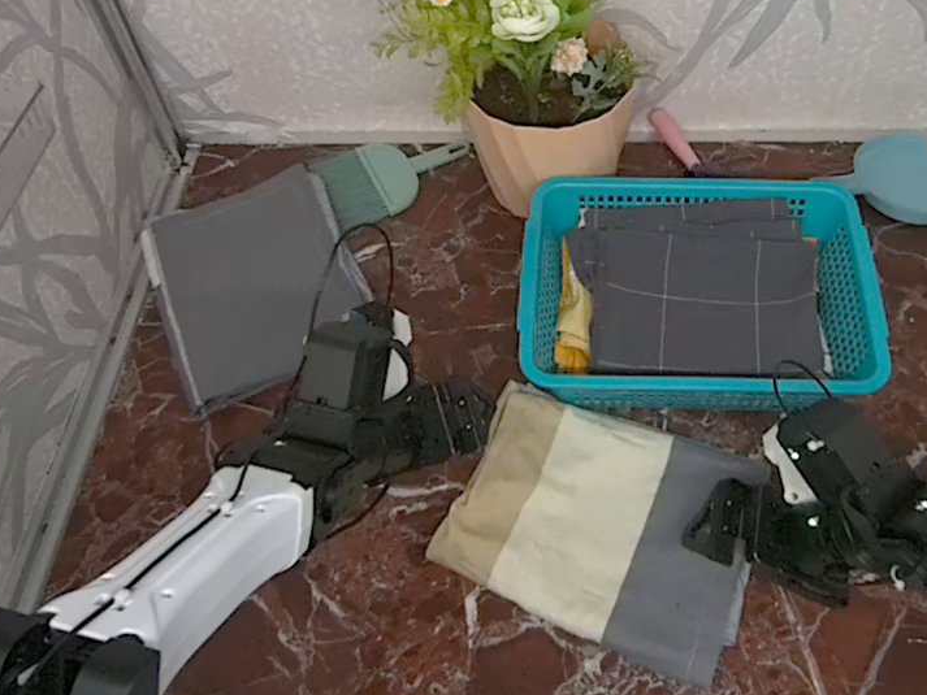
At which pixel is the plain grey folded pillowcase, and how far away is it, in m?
(267, 252), 1.103 m
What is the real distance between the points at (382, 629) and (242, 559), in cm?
34.2
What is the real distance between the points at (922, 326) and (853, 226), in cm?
15.1
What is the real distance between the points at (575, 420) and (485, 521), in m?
0.132
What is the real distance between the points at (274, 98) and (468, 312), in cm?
40.4
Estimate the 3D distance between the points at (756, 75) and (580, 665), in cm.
72.0
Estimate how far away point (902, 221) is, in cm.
114.6
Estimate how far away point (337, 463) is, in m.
0.648
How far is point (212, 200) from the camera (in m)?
1.178
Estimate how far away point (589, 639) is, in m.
0.832
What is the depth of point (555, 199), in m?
1.051
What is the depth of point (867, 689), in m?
0.818
